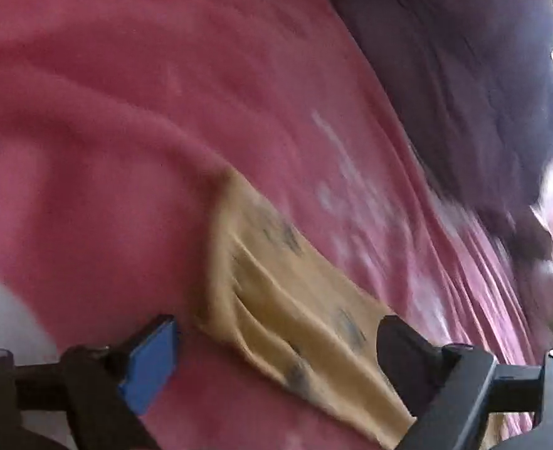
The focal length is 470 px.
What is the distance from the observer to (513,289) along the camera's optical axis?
0.784m

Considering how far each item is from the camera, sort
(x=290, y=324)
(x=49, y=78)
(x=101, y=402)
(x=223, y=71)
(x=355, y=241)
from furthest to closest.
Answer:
(x=355, y=241) → (x=223, y=71) → (x=290, y=324) → (x=49, y=78) → (x=101, y=402)

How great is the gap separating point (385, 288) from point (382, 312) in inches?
0.97

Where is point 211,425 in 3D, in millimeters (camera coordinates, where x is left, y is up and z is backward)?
(23, -71, -154)

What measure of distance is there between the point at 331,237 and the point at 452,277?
0.231m

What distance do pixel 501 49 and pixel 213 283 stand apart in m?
0.561

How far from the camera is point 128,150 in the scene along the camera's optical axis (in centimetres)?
16.5

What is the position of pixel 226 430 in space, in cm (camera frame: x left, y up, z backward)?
(1.8, -7.4, -15.7)

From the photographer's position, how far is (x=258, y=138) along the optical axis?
0.249m

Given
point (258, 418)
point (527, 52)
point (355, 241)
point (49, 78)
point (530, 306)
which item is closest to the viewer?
point (49, 78)

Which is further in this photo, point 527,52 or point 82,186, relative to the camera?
point 527,52

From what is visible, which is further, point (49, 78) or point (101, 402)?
point (49, 78)

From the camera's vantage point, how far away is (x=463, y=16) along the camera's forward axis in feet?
1.723

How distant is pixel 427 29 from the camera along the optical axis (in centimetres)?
56.0

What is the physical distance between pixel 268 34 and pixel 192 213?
203 millimetres

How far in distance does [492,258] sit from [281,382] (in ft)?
2.087

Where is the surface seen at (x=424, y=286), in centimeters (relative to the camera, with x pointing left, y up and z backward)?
(-12.2, -5.1, -37.2)

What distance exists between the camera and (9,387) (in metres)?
0.079

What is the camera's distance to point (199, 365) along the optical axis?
0.160 m

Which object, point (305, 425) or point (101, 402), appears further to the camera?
point (305, 425)

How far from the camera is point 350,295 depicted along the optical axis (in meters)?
0.265

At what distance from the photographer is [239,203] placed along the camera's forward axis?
206 mm

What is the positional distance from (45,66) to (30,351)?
0.309ft
